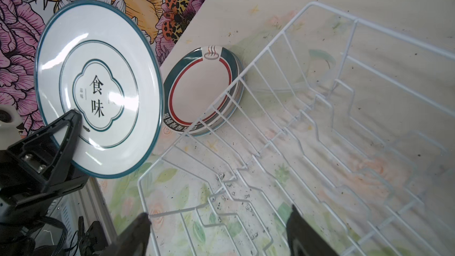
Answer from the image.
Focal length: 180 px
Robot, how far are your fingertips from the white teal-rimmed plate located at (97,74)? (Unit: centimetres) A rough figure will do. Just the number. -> 20
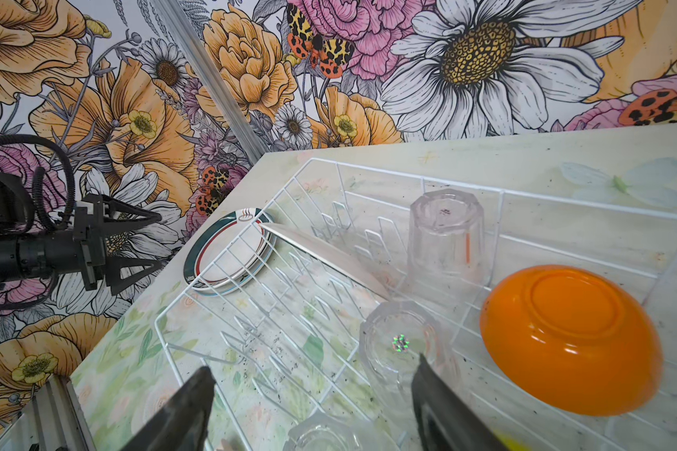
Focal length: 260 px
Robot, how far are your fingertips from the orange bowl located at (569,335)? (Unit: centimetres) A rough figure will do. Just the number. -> 21
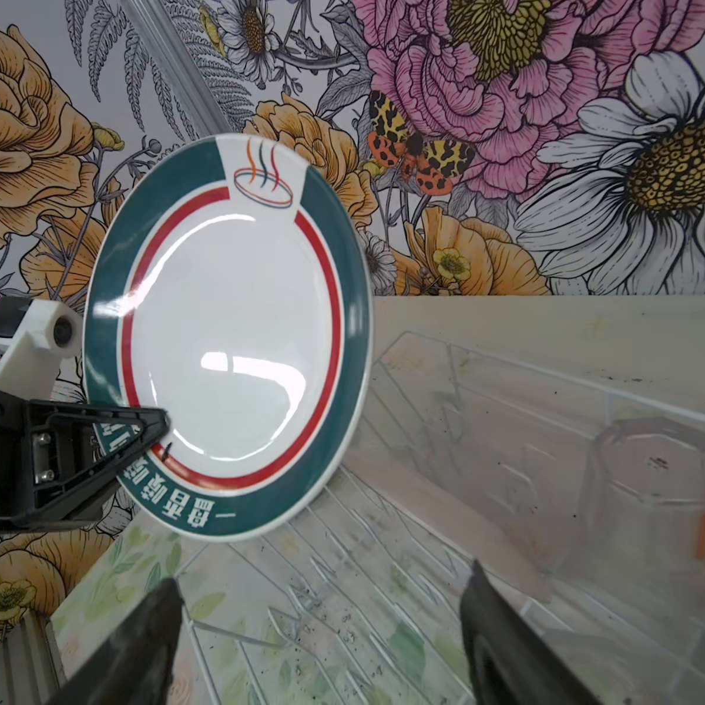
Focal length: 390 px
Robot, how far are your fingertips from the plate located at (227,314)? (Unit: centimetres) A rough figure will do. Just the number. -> 17
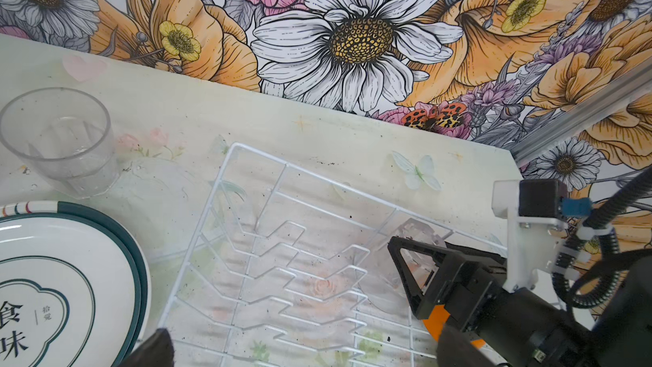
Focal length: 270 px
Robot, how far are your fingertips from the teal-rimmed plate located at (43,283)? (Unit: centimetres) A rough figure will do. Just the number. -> 29
